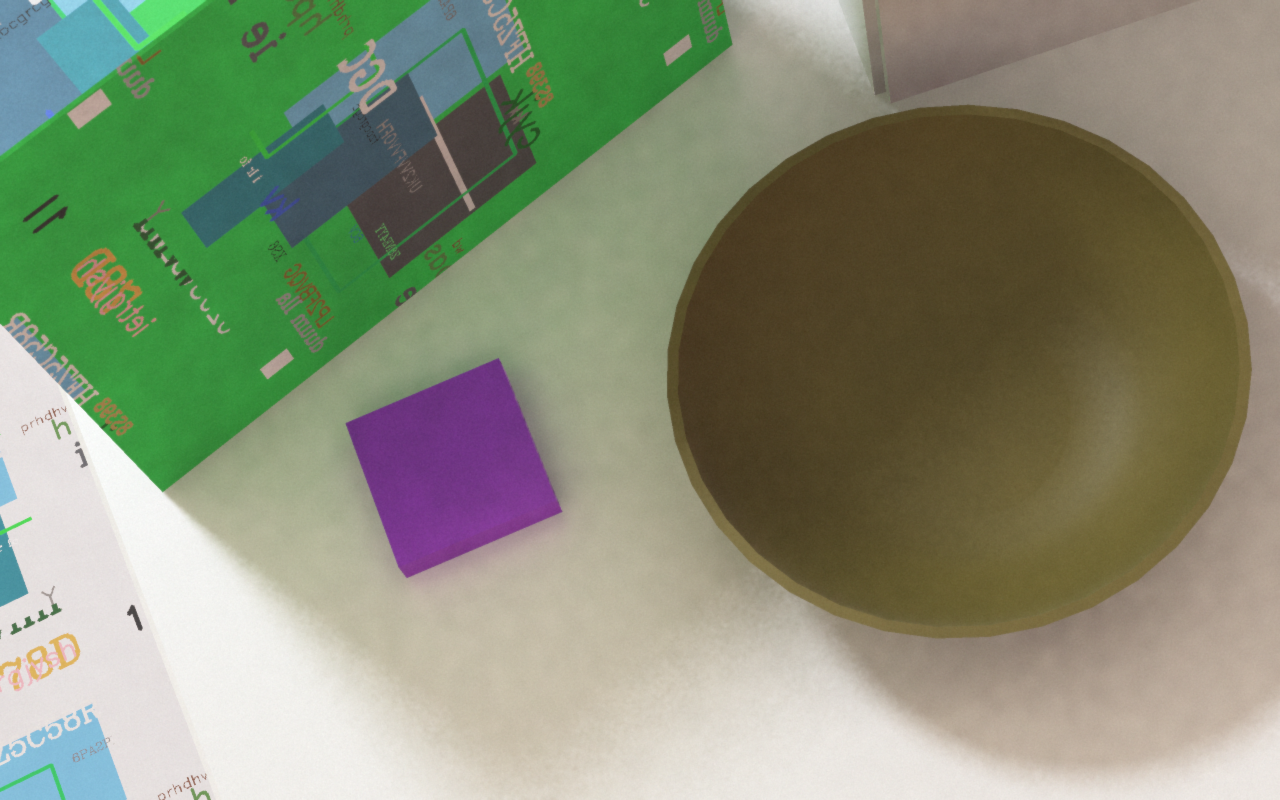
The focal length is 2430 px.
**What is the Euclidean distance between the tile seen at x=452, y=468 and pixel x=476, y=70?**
11.2 cm

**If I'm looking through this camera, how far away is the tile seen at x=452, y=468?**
68.0 cm

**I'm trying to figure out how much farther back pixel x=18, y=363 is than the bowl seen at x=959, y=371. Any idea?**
98.6 cm

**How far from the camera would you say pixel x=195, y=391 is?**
67.2 cm

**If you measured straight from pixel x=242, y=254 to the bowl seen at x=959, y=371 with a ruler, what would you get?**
19.8 cm

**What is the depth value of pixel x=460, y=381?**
69.0 cm

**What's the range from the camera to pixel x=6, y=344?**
166.6 cm

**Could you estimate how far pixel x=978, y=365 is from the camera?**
67.3 cm

